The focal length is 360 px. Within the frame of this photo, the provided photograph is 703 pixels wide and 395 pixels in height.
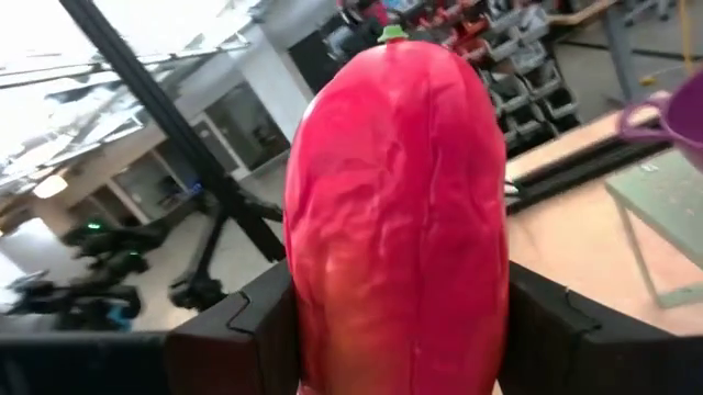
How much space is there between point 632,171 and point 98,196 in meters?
5.865

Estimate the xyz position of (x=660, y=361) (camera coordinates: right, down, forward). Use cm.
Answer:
(3.9, 2.1, 4.4)

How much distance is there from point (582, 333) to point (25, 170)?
6.063 m

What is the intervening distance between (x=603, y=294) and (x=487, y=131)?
0.414 m

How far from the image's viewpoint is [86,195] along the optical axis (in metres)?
4.757

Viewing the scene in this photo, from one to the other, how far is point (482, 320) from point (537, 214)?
544mm

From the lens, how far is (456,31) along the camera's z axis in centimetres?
196.5

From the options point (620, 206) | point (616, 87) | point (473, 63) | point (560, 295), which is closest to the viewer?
point (560, 295)

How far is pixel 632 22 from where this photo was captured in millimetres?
3292

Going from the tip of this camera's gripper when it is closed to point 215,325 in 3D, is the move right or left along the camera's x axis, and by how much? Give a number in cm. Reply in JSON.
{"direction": "left", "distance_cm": 3.4}

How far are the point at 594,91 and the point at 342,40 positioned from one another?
74.59 inches

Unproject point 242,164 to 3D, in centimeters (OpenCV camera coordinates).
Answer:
(-165.6, -52.5, 519.5)

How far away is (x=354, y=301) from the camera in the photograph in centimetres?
7.2

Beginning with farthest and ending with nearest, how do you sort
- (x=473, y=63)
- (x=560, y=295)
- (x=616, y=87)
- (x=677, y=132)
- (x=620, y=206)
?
(x=616, y=87) > (x=473, y=63) > (x=620, y=206) > (x=677, y=132) > (x=560, y=295)

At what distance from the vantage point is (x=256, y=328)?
6.0cm

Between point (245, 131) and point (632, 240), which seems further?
point (245, 131)

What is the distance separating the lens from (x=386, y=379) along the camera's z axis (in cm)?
7.3

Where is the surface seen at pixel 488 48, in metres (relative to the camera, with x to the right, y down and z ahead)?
(0.724, -0.819, 1.905)

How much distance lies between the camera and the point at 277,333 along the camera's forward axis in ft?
0.230

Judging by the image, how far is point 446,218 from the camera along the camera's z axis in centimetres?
6.8

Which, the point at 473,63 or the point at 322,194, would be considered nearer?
the point at 322,194

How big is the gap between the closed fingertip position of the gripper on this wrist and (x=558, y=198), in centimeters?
54.1

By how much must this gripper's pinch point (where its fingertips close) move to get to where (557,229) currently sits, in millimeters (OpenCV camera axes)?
(277, 24, 389)

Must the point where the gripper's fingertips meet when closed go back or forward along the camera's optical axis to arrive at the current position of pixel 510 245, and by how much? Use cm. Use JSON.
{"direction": "forward", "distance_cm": 41.7}

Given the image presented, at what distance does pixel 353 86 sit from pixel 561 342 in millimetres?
62

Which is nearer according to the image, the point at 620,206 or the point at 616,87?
the point at 620,206

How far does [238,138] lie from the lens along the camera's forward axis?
5.107m
